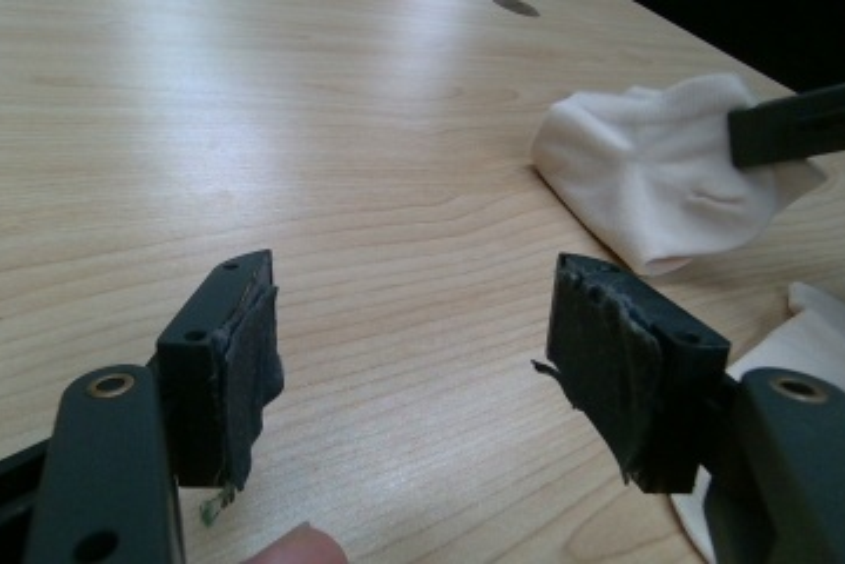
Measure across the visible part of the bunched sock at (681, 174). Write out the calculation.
Real size ≈ 8.2 cm
Endpoints: (611, 94), (741, 243)
Size in the image = √((741 − 611)² + (243 − 94)²) = 198 px
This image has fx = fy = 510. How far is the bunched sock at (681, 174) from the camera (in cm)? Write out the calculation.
Distance from the camera = focal length × real size / size in the image = 510 × 8.2 / 198 = 21.1 cm
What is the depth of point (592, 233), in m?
0.222
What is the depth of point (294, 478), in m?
0.114
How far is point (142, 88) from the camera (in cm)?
21.5
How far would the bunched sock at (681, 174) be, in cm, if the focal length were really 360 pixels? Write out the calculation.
Distance from the camera = focal length × real size / size in the image = 360 × 8.2 / 198 = 14.9 cm
